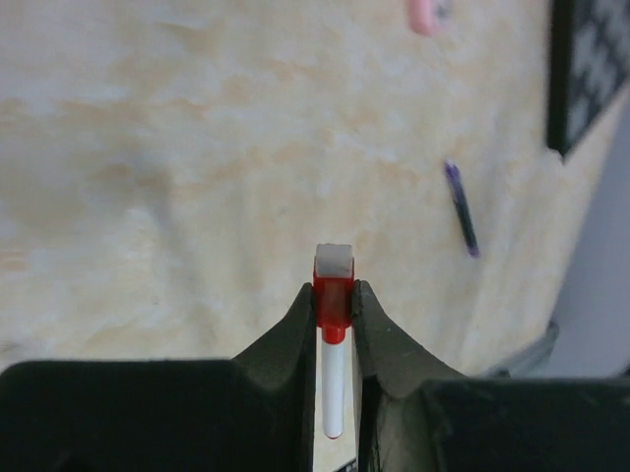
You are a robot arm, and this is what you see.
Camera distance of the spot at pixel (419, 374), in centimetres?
7
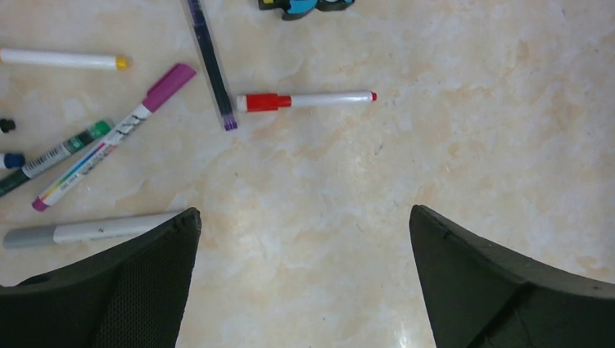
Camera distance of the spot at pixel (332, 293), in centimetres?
31
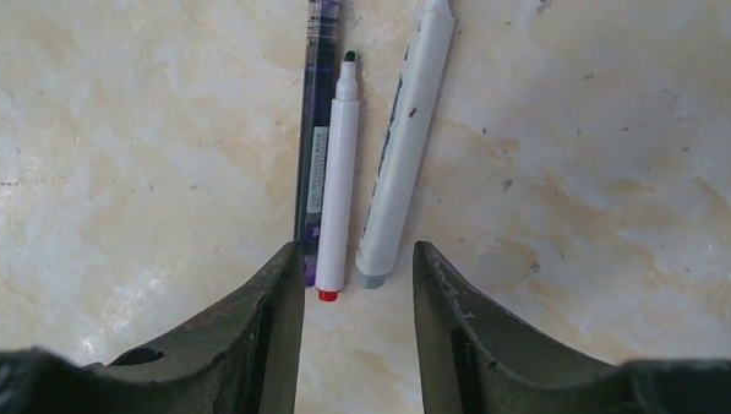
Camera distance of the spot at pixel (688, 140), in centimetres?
15
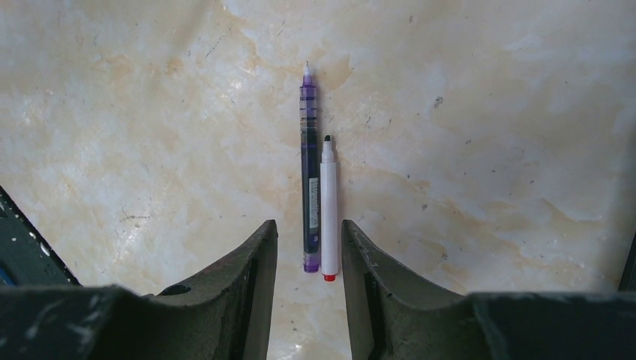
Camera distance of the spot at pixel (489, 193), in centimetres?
17
